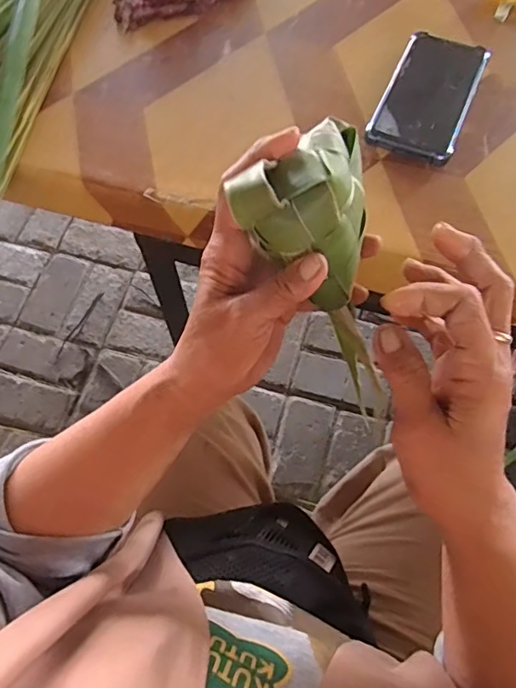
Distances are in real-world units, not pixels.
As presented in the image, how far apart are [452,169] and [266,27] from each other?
0.269 metres

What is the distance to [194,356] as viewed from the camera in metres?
0.292

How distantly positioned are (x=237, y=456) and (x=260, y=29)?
467 millimetres

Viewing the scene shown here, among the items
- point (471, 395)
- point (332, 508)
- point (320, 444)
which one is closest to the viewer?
point (471, 395)

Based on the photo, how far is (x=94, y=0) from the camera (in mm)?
609

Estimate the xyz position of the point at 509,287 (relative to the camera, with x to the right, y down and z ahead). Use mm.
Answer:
(128, -29, 275)

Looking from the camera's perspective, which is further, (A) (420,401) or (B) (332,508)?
(B) (332,508)

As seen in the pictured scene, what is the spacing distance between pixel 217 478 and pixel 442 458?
350 millimetres

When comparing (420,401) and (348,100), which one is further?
(348,100)

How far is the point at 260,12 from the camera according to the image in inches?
23.74

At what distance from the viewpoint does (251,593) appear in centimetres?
37.7

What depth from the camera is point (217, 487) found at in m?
0.570

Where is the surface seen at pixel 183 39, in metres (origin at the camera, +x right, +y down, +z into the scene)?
(-0.081, -0.330, 0.588)

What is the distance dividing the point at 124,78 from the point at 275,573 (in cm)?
49.9

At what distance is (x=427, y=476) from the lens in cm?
26.4

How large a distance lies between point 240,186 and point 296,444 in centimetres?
93.2

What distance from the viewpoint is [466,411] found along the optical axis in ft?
0.836

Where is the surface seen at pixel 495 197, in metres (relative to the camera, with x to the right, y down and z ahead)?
(0.210, -0.129, 0.479)

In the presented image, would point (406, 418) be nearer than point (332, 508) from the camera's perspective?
Yes

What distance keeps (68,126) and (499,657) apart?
551mm

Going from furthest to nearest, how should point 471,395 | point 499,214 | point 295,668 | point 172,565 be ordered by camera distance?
point 499,214 > point 172,565 > point 295,668 > point 471,395

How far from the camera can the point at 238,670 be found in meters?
0.288

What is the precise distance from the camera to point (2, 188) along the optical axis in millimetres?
502
